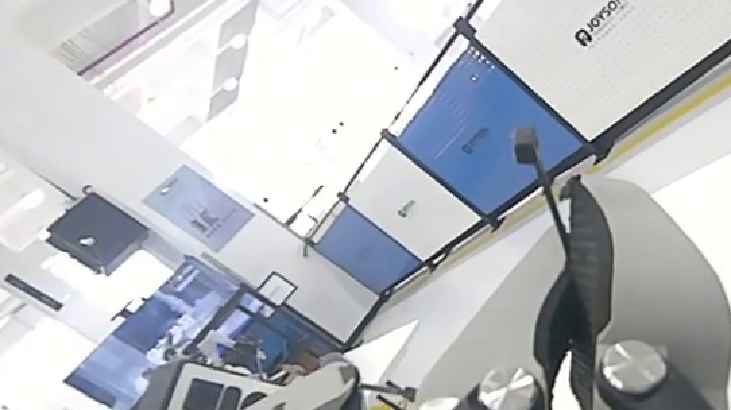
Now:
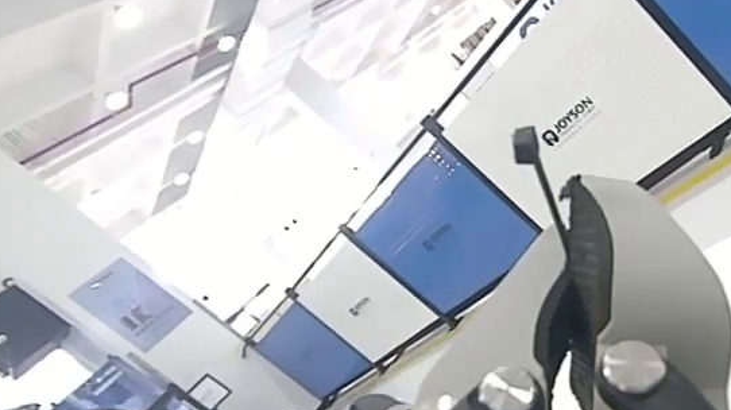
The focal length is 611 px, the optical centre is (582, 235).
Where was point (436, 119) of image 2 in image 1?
[469, 19]
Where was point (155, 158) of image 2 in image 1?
[203, 64]
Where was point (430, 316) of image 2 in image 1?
[473, 217]
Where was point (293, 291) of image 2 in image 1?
[344, 195]
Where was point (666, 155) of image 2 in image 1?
[703, 53]
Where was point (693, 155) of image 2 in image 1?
out of view
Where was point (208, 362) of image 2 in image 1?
[273, 261]
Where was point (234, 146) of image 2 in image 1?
[275, 48]
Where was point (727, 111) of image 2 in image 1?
out of view
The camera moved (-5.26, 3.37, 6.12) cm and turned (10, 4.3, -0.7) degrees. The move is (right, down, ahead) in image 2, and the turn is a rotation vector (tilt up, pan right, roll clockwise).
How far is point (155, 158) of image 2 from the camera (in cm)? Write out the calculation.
Match in image 1: (203, 64)
Lens distortion: too large to triangulate
Depth ≈ 719.2 cm
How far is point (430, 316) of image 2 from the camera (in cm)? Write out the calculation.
Match in image 1: (473, 217)
Lens distortion: small
Corrected for the turn = (473, 217) rotated by (-10, -4.3, 0.7) degrees = (423, 323)
Disparity in x = 423 − 430 = -7 px, too small to triangulate
Depth ≈ 406.2 cm
